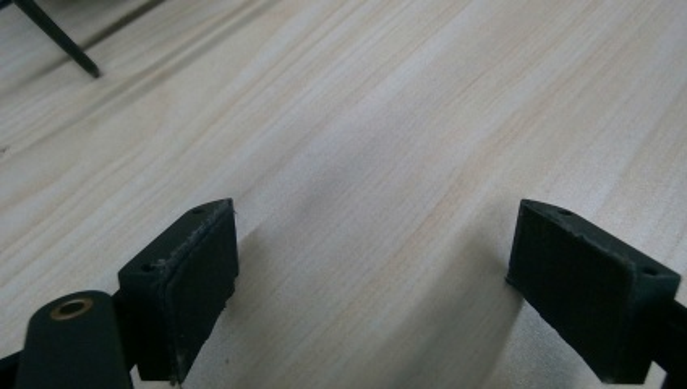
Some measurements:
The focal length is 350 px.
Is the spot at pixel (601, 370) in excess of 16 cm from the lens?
No.
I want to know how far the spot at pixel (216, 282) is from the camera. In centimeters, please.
7.8 cm.
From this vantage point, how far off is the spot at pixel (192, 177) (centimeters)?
11.5 cm.
